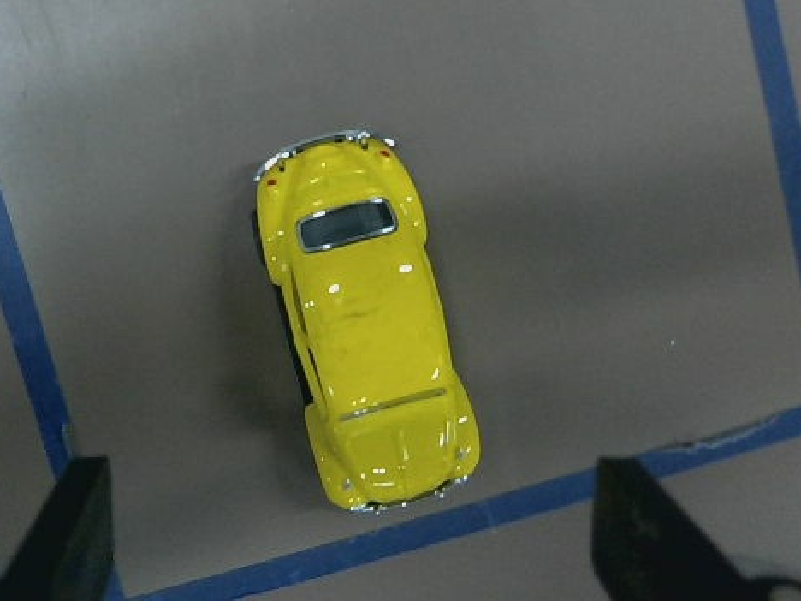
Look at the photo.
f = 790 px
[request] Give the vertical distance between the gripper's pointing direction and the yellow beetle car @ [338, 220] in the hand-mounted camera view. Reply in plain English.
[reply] The up/down move of the end effector in its own frame that lines it up with the yellow beetle car is 1.8in up.
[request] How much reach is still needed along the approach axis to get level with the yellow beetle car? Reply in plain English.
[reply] Looking down the gripper's axis, the fingertips are behind the yellow beetle car by 2.0in.
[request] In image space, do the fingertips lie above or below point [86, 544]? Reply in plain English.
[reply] In the image, the fingertips are above point [86, 544].
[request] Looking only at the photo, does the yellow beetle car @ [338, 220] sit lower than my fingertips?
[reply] No.
